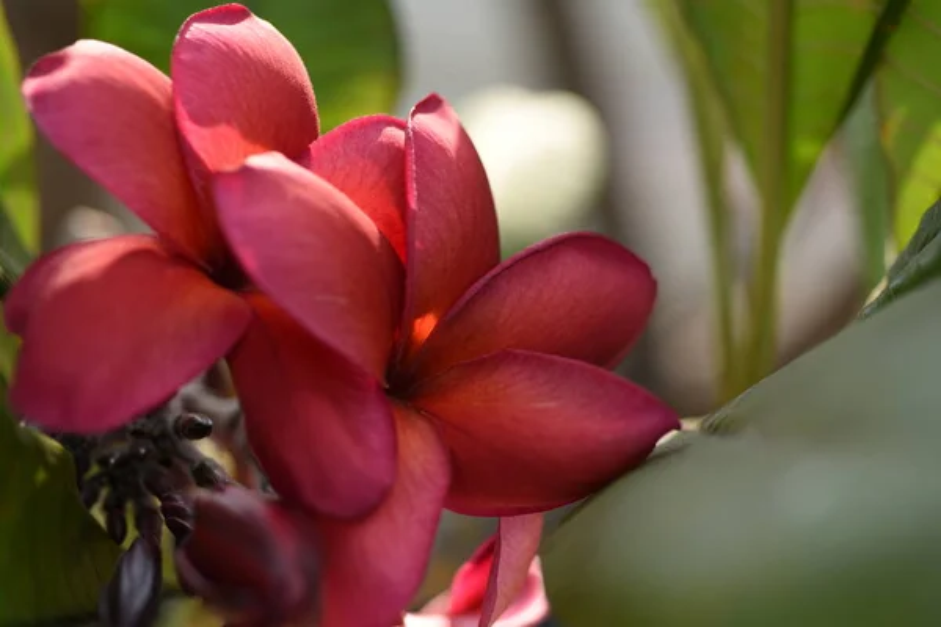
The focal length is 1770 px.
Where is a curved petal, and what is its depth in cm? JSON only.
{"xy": [537, 430], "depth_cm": 27.5}
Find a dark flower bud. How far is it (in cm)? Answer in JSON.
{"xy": [250, 558], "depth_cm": 25.8}
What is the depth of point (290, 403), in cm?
26.4
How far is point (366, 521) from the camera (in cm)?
26.4
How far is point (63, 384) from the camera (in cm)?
25.3
